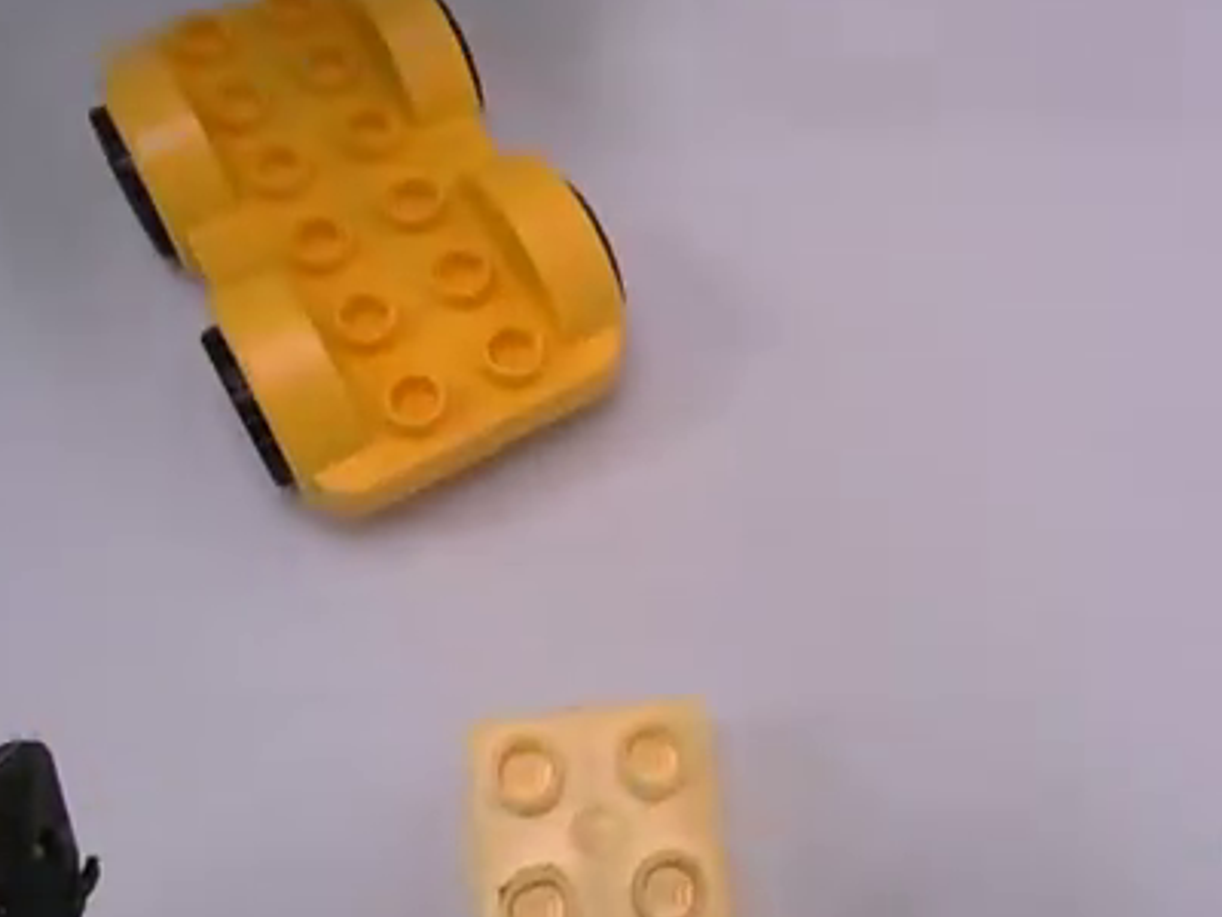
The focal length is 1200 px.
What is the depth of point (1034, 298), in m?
0.218
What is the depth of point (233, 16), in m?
0.208
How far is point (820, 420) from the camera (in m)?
0.203
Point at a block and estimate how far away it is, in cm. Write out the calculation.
Location: (594, 802)
Endpoints: (478, 908), (728, 892)
Size in pixels = sqrt((728 - 478)^2 + (908 - 892)^2) = 251 px
Real size ≈ 3.1 cm
Distance from the camera = focal length * real size / size in pixels = 1200 * 3.1 / 251 = 14.8 cm
